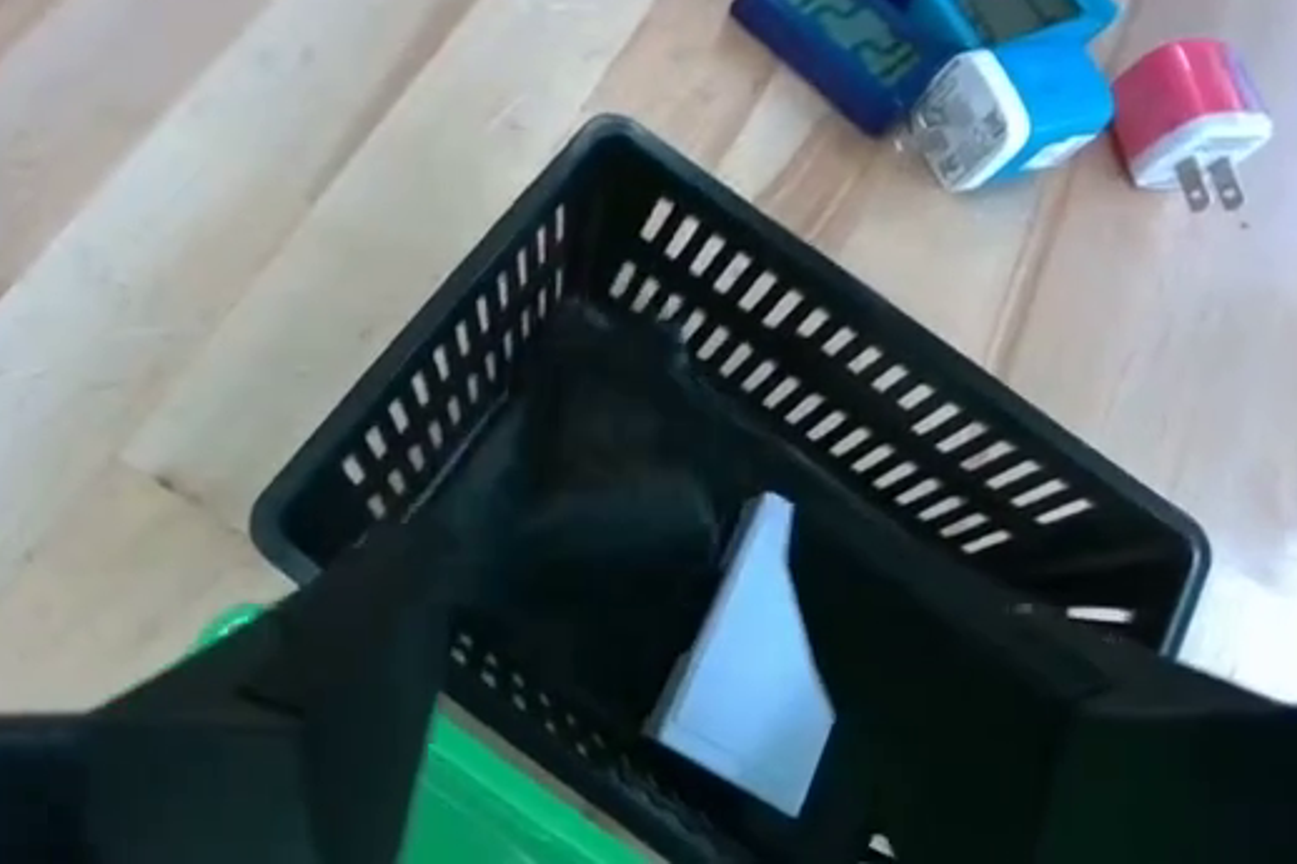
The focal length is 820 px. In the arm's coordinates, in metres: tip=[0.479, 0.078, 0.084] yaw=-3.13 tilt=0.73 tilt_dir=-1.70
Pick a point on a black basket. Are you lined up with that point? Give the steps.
Black basket: at (517, 339)
Where the gripper would land if it went straight down: (561, 618)
Error right in the picture ≈ -0.013 m
Error up in the picture ≈ 0.063 m
Picture right, in the arm's axes = (cos(yaw), sin(yaw)) = (cos(-3.13), sin(-3.13)) = (-1.000, -0.012)
Picture up, in the arm's axes = (-sin(yaw), cos(yaw)) = (0.012, -1.000)
Move = error right · picture right + error up · picture up = -0.013 · (-1.000, -0.012) + 0.063 · (0.012, -1.000) = (0.014, -0.063) m
Target = tip + move = (0.479, 0.078) + (0.014, -0.063) = (0.493, 0.015) m
Length of the move = √(0.014² + (-0.063)²) = 0.065 m
Lined up (within 0.02 m)? 0.065 ≥ 0.02, so no
